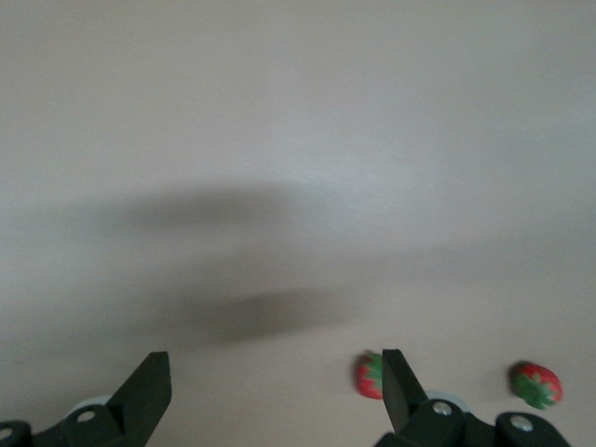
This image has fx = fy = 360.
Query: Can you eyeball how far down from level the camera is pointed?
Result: about 84 degrees
